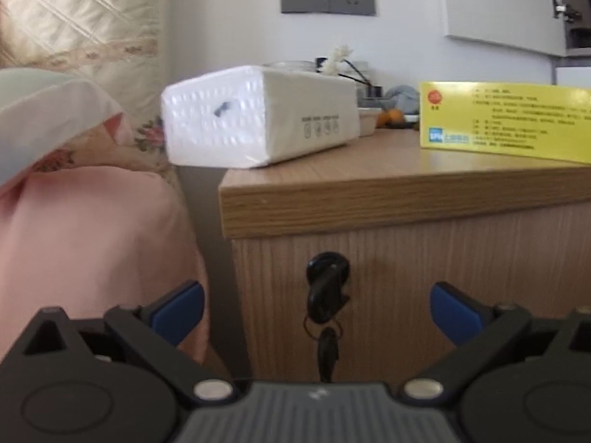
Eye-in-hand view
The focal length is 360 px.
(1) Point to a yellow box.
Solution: (522, 124)
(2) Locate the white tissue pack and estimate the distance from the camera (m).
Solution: (261, 117), 0.188 meters
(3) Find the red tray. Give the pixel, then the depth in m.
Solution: not visible
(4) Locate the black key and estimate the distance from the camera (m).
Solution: (328, 281), 0.159 meters
